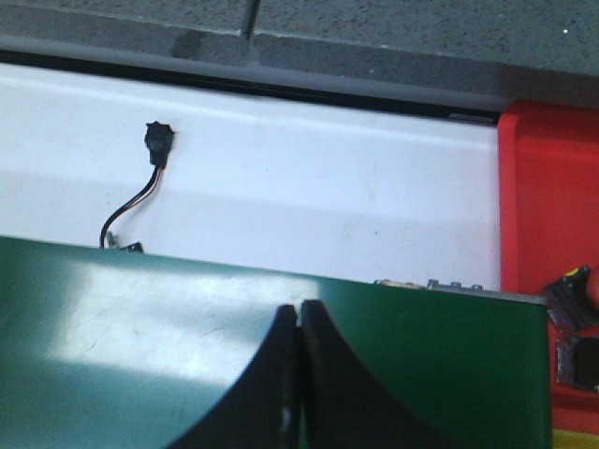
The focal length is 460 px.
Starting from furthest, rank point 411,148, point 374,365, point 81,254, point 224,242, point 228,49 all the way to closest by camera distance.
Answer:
point 411,148 → point 224,242 → point 228,49 → point 81,254 → point 374,365

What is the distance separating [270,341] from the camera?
3.60 inches

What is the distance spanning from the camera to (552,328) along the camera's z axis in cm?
34.8

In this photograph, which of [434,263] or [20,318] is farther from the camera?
[434,263]

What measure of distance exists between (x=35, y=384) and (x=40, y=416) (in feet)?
0.062

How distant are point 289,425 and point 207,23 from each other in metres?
0.326

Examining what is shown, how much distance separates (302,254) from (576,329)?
0.202 m

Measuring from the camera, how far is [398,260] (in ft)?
1.217

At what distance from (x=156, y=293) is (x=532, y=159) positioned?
32.5 cm

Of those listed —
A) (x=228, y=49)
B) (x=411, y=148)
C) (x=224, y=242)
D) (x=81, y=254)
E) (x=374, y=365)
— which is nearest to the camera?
(x=374, y=365)

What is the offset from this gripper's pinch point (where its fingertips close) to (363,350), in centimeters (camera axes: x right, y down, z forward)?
(3.8, 5.2, 16.7)

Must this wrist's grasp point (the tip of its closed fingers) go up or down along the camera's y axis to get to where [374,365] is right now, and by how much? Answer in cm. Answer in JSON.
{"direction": "down", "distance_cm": 6.0}

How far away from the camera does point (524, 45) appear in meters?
0.329

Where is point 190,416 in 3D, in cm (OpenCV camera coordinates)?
(-6.3, 11.9, 27.3)

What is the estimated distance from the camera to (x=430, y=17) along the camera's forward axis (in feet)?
1.108

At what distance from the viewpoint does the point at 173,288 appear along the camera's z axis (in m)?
0.298

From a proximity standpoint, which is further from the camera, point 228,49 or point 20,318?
point 228,49

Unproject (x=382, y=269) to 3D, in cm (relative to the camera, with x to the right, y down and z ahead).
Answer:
(6.8, 4.5, 36.8)

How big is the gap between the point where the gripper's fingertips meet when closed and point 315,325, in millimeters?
21

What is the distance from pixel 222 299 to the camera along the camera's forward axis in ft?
0.968

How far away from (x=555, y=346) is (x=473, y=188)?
0.445 ft

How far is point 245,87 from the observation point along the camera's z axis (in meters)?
0.425

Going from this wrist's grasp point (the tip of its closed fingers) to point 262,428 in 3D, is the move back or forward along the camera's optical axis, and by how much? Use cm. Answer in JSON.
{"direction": "back", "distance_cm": 5.2}

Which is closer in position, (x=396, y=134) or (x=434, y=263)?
(x=434, y=263)

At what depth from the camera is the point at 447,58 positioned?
0.328 metres

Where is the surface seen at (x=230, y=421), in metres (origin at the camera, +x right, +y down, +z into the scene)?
(-0.009, 0.030, 0.067)

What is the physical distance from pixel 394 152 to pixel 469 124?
73 mm
